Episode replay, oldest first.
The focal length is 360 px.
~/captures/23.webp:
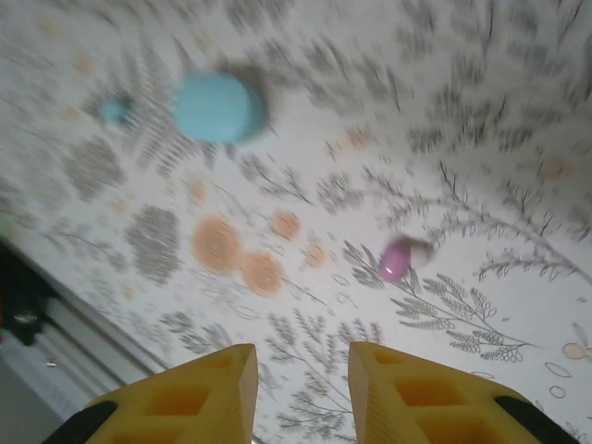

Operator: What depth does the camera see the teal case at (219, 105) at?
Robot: about 8.5 inches
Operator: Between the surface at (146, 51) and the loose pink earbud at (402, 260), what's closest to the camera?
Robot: the loose pink earbud at (402, 260)
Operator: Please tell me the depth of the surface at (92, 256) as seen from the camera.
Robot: about 12.4 inches
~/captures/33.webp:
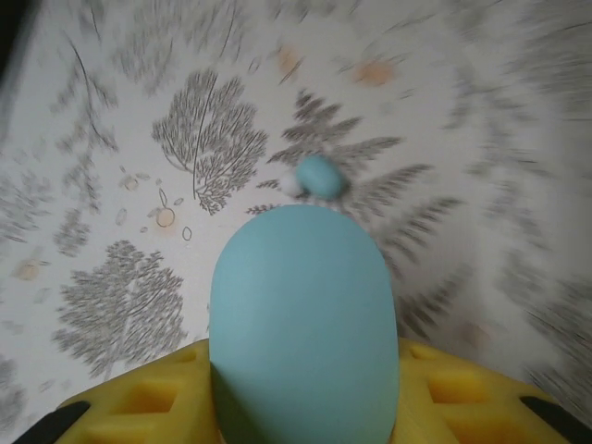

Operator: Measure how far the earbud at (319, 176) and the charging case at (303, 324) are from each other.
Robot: about 3.5 inches
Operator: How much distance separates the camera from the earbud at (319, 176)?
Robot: about 6.0 inches
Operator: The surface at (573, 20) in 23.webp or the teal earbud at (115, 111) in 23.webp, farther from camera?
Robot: the teal earbud at (115, 111) in 23.webp
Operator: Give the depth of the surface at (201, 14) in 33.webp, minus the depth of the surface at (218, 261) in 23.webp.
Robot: -2.5 inches
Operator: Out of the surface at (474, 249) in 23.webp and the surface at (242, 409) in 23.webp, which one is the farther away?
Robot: the surface at (474, 249) in 23.webp
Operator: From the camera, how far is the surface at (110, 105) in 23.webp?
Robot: about 10.7 inches
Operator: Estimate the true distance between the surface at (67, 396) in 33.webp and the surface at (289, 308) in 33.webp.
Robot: about 5.6 inches
